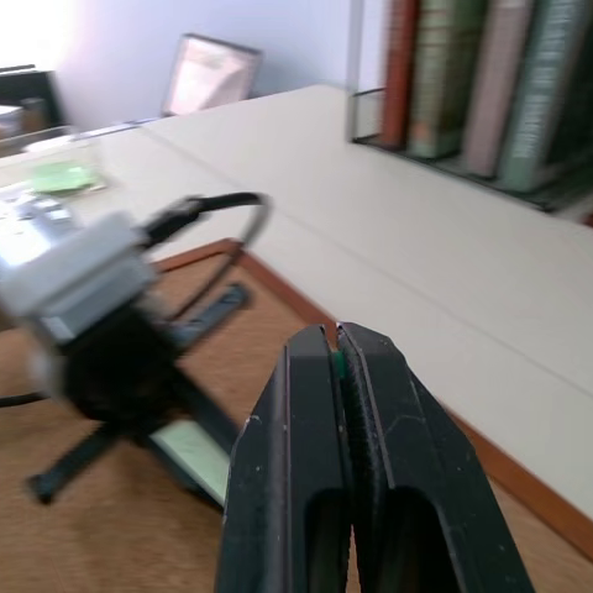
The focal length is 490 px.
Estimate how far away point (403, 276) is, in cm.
38.0
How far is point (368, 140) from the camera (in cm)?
62.1
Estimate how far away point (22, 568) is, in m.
0.206
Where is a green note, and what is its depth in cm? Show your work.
Location: (182, 439)
Edge pixels: (186, 471), (214, 443)
Size in pixels = √((214 − 186)² + (471 − 443)²) = 40 px
Actual size ≈ 1.5 cm
Distance = focal length × actual size / size in pixels = 490 × 1.5 / 40 = 18.4 cm
